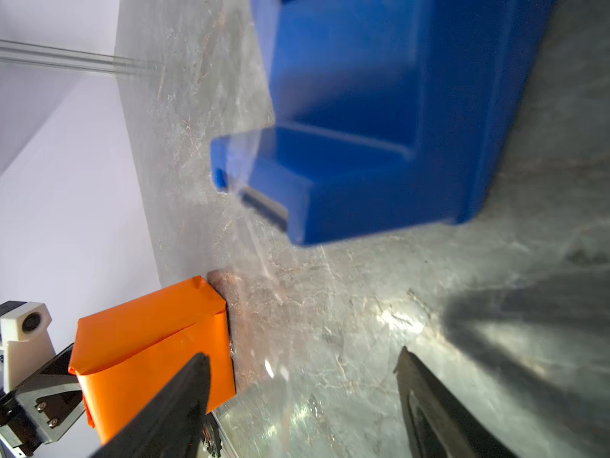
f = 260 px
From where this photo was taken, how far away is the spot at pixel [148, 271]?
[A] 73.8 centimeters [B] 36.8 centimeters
A
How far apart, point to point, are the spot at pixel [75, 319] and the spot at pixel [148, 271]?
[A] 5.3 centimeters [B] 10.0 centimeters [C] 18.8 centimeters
C
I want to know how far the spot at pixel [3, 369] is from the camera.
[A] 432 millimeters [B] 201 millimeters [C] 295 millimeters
C
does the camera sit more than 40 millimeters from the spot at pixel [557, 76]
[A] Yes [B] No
A
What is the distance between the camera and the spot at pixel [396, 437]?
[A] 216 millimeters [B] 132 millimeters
B
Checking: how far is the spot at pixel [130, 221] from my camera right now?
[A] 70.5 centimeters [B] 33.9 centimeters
A
